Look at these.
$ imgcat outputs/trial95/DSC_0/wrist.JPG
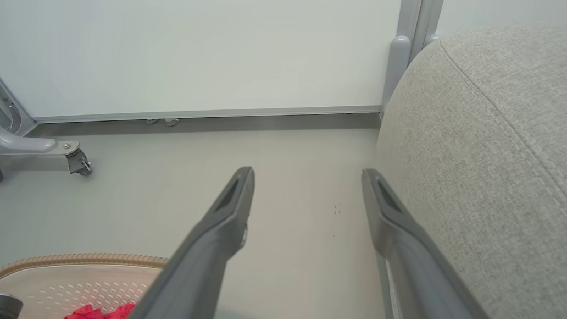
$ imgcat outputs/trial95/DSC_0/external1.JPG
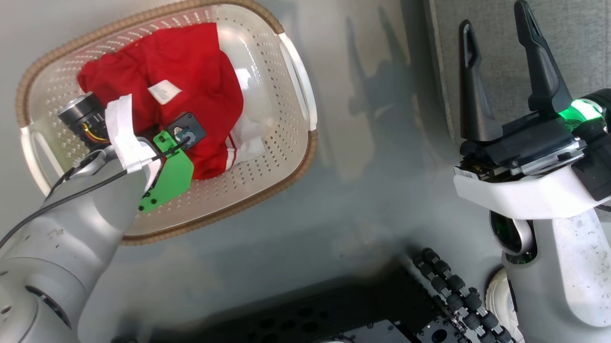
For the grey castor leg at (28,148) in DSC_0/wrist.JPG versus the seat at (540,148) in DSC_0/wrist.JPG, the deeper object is the grey castor leg.
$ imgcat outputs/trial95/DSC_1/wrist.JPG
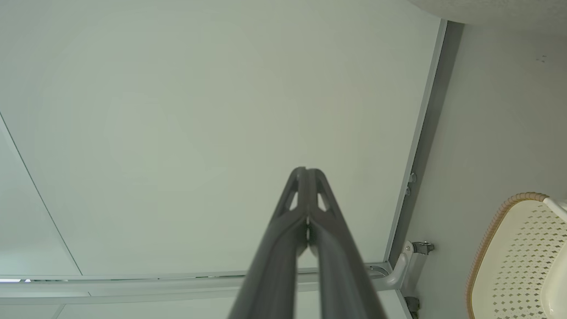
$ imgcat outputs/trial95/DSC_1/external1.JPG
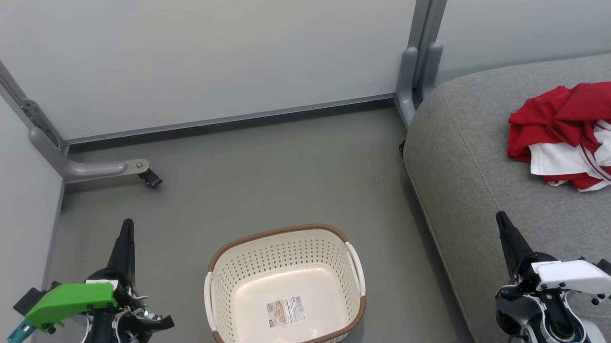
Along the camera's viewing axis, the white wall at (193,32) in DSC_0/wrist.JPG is 55 centimeters out.
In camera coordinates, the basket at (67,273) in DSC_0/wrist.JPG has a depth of 34 centimeters.
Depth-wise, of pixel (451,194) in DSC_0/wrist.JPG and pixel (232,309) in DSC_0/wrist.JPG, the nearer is pixel (451,194) in DSC_0/wrist.JPG.
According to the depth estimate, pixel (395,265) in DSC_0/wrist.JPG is 7 centimeters from the camera.
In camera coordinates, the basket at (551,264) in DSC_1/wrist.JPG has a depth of 41 centimeters.
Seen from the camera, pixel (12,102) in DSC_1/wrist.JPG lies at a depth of 74 centimeters.
